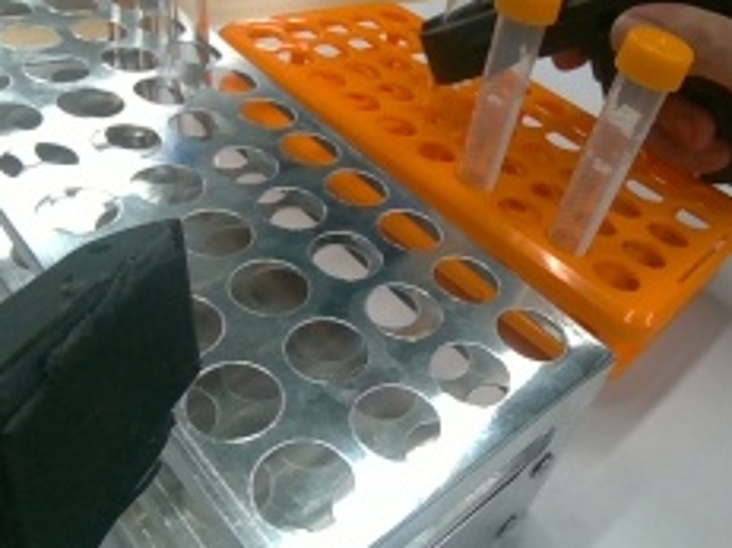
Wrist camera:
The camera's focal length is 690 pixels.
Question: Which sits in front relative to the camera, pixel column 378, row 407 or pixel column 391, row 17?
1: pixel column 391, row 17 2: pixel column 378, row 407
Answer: 2: pixel column 378, row 407

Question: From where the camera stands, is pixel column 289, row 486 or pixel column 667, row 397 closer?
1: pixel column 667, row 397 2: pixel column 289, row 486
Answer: 2: pixel column 289, row 486

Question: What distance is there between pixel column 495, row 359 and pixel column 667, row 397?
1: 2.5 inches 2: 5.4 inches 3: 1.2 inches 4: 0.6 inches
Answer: 2: 5.4 inches

